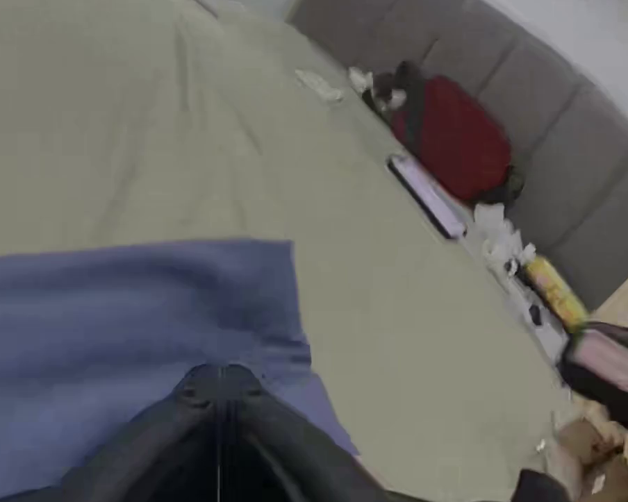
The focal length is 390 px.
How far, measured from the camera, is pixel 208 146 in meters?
0.36

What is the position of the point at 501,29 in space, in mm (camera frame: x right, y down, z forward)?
(426, -441, 706)

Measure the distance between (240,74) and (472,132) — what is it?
1.439 feet

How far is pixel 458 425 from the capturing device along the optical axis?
31.2 centimetres

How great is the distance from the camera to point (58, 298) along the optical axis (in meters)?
0.16

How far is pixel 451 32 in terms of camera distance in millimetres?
771

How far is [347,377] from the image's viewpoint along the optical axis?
27.3cm

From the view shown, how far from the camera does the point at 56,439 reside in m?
0.12

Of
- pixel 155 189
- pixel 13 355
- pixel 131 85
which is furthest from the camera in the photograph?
pixel 131 85

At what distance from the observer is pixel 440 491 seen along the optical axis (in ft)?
0.82

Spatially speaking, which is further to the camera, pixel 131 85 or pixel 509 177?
pixel 509 177

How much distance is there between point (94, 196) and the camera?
23.2 cm

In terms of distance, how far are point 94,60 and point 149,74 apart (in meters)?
0.07

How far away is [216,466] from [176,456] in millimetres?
13

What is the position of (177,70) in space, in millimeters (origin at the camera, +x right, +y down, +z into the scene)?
(-164, -226, 437)

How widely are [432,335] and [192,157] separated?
0.925 feet

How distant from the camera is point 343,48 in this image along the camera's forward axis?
3.140 ft

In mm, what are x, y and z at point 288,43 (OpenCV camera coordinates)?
(-44, -505, 880)

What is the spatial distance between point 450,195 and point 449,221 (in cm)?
14.8

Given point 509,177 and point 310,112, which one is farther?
point 509,177

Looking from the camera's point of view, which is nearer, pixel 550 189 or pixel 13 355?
pixel 13 355

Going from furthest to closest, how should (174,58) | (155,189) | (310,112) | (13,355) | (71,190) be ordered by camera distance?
(310,112)
(174,58)
(155,189)
(71,190)
(13,355)

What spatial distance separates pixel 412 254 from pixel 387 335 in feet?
0.53
